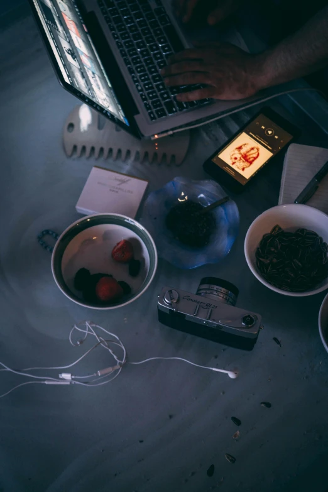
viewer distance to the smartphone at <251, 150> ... 64cm
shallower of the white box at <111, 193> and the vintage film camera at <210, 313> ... the vintage film camera
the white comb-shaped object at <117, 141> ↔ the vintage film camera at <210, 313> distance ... 29cm
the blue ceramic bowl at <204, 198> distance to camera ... 63cm
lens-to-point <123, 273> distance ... 61cm
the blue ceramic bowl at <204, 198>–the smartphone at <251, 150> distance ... 9cm
